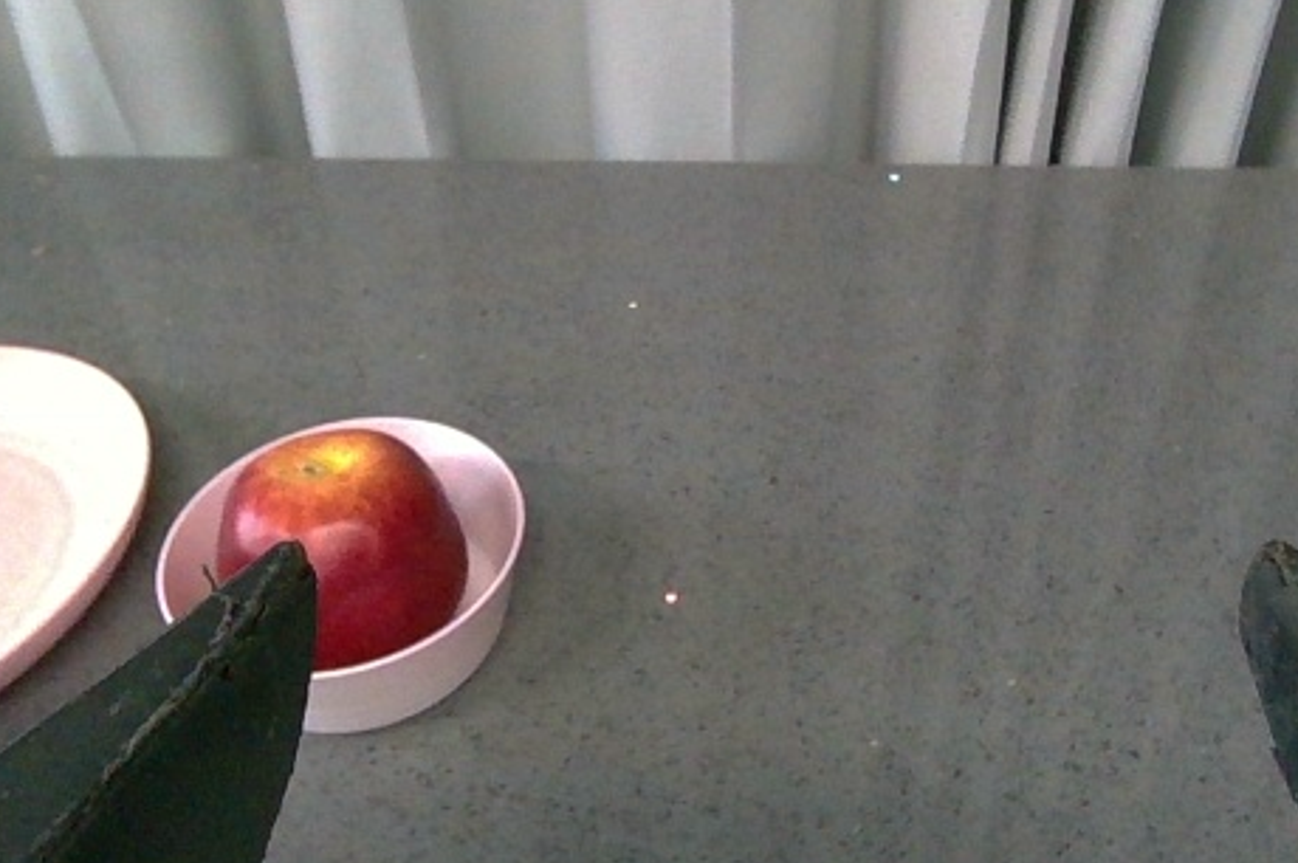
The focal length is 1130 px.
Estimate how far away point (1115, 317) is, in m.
0.571
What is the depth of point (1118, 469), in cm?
46.9
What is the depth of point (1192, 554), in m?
0.427
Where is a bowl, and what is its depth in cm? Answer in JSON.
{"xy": [376, 692], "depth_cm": 33.8}
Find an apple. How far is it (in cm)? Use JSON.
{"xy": [351, 492], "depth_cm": 34.8}
